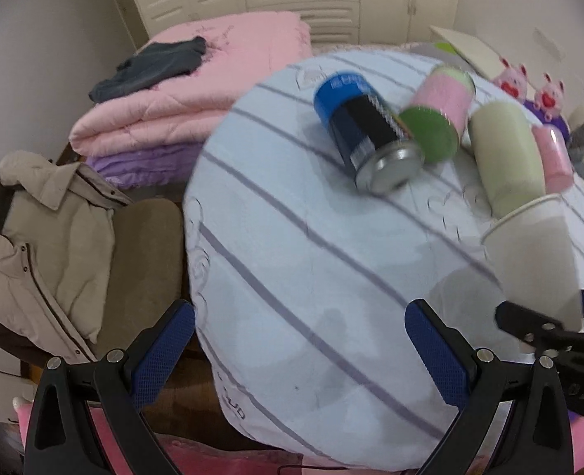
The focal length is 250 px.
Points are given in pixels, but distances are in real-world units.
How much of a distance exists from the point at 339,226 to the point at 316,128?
0.394 ft

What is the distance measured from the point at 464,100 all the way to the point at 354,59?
0.208 m

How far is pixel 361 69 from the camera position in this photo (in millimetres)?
304

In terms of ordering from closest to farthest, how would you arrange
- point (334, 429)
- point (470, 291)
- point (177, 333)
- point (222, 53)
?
point (177, 333), point (334, 429), point (470, 291), point (222, 53)

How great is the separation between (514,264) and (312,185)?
0.172 m

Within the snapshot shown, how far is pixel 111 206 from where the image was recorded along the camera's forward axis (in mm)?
608

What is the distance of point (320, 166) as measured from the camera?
0.229 m

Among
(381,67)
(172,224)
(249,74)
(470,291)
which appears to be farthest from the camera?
(249,74)

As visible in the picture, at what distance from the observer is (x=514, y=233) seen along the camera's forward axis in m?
0.106

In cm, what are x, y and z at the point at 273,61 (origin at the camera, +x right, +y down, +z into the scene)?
(-6.8, -58.7, 70.6)

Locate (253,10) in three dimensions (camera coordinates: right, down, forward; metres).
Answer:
(-0.282, -1.551, 1.219)

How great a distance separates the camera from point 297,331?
167mm

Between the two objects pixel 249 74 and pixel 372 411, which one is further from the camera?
pixel 249 74

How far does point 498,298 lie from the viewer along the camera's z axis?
0.154m

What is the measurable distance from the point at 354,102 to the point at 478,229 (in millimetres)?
156

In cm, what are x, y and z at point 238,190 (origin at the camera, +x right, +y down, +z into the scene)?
(-4.9, -4.3, 22.7)

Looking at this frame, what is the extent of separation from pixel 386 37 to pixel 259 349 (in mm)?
2126

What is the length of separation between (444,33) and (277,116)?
1579 millimetres

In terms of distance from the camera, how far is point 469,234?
18.3 cm

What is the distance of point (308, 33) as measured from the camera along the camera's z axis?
3.285ft

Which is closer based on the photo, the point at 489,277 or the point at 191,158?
the point at 489,277

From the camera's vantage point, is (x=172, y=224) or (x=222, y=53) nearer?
(x=172, y=224)

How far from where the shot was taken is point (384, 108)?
177mm
